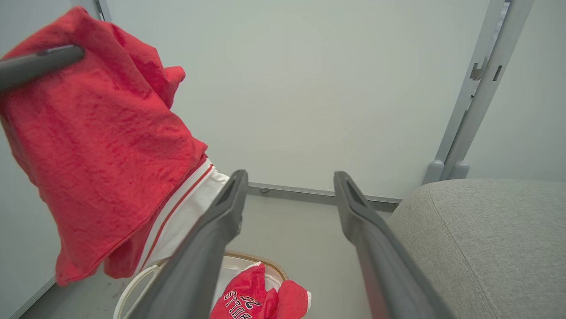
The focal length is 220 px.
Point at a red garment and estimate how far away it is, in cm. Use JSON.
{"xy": [107, 152], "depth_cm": 17.7}
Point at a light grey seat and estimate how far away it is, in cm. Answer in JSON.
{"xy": [478, 228], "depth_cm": 27.3}
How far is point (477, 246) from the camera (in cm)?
25.6
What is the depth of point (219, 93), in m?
0.635
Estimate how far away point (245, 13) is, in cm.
51.1
